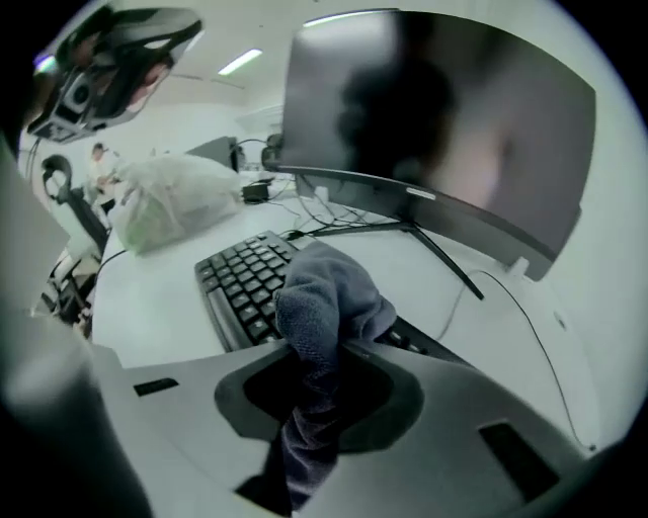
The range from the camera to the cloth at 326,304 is nine centimetres.
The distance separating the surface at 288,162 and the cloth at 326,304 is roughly thirty-four centimetres.
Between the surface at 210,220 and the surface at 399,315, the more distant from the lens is the surface at 210,220.
